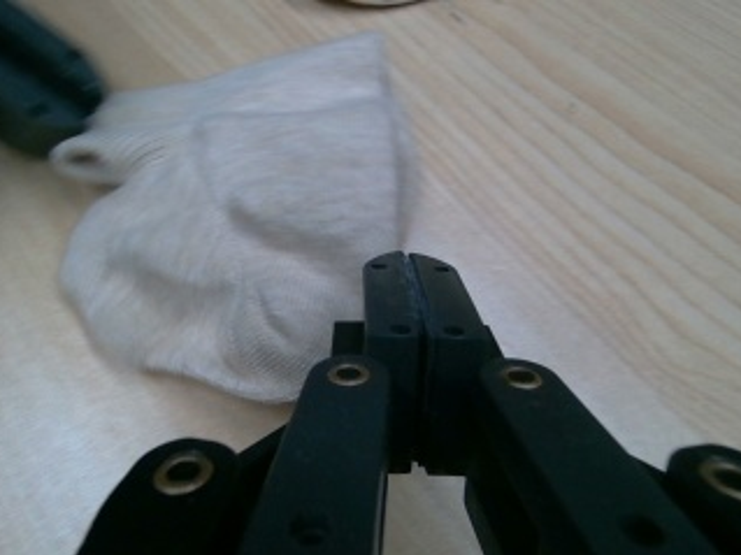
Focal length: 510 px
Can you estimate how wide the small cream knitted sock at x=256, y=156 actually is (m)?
Around 0.076 m.
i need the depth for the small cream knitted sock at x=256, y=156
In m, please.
Around 0.107 m.
